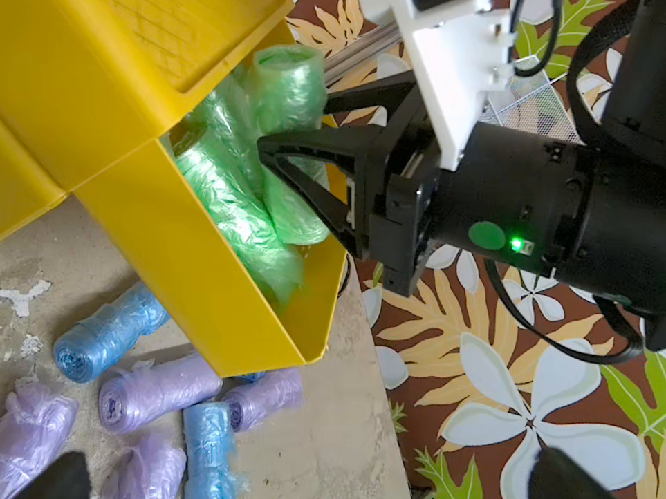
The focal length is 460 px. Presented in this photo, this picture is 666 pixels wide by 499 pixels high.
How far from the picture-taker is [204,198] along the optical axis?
0.802 feet

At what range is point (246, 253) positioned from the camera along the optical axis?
0.258 meters

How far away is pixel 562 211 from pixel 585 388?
60.2 cm

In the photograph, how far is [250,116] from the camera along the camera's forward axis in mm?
257

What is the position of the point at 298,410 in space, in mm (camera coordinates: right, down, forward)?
(-42, 173, 556)

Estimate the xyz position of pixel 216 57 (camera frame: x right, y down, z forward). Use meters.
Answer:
(-0.056, -0.087, 0.216)

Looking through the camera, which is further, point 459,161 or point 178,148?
point 178,148

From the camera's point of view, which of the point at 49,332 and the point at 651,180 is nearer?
the point at 651,180

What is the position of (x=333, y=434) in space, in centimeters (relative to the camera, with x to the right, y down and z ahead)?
(-0.1, 21.6, 60.4)

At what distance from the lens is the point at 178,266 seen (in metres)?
0.214

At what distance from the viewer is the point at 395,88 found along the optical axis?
0.765ft

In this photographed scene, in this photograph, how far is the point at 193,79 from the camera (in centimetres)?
19.4

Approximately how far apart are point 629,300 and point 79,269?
363 millimetres

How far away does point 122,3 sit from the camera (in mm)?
169

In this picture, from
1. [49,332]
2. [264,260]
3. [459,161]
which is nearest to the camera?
[459,161]

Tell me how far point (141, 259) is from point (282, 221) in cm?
8.2

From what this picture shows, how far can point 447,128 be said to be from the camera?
17.2cm

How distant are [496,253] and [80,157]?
181 millimetres

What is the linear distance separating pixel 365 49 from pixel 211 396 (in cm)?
68.7

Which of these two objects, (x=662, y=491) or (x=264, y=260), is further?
(x=662, y=491)

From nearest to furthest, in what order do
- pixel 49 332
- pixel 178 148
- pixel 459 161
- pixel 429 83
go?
pixel 429 83 → pixel 459 161 → pixel 178 148 → pixel 49 332

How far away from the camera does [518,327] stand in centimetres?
73.8

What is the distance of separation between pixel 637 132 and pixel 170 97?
169mm
